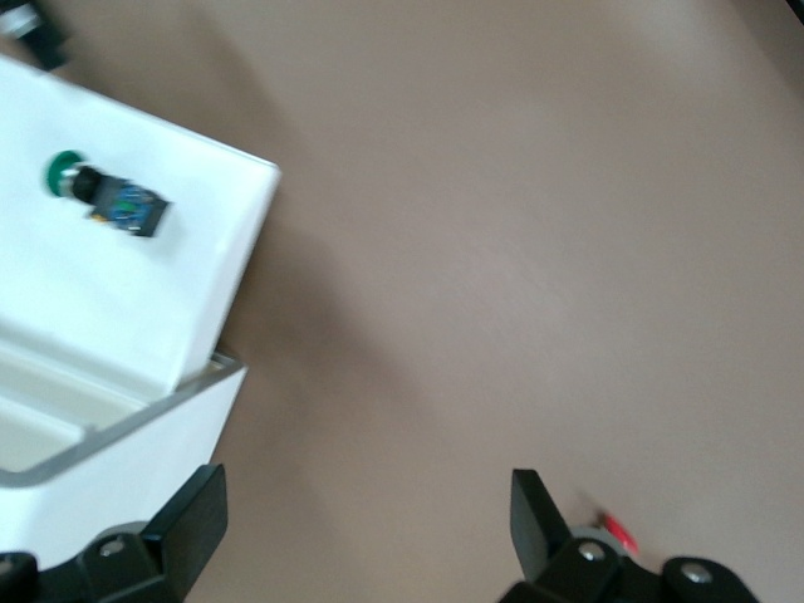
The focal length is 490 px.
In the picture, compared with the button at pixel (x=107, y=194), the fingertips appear lower.
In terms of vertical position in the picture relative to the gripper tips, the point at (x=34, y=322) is further up.
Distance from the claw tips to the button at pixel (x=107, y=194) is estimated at 31.7 centimeters.
